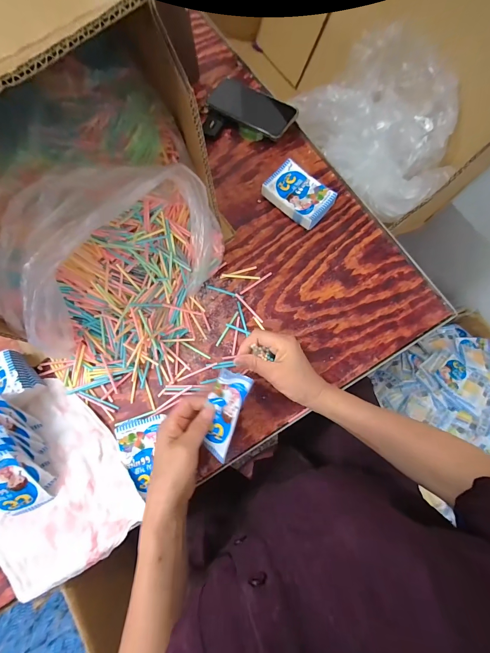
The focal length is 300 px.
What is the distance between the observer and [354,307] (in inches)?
18.58

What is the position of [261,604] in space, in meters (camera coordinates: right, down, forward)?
(0.012, 0.199, 0.215)

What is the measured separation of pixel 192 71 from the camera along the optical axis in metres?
0.562

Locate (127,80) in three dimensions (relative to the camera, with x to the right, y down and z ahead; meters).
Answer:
(-0.153, -0.322, 0.393)

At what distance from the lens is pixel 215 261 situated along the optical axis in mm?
460

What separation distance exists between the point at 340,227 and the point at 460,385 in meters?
0.572

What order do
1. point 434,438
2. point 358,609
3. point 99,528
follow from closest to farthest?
point 358,609
point 434,438
point 99,528

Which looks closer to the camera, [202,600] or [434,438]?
[202,600]

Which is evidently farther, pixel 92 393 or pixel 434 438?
pixel 92 393

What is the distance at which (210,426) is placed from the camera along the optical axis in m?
0.370

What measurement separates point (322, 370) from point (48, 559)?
438mm

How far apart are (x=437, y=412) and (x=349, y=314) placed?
52.3 cm

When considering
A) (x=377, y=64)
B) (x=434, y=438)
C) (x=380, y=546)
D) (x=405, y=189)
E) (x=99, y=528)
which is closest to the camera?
(x=380, y=546)

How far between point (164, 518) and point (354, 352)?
0.329 m

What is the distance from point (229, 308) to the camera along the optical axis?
47.4 cm

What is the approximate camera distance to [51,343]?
16.04 inches

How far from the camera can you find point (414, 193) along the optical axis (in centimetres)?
45.4

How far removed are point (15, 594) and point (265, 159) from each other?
28.81 inches

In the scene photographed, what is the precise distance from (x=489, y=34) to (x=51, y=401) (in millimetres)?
843

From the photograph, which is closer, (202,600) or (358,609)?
(358,609)

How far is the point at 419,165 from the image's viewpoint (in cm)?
56.1

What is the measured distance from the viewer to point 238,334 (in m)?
0.461

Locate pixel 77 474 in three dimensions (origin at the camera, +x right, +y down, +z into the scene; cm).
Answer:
(-23.0, 20.4, 41.3)
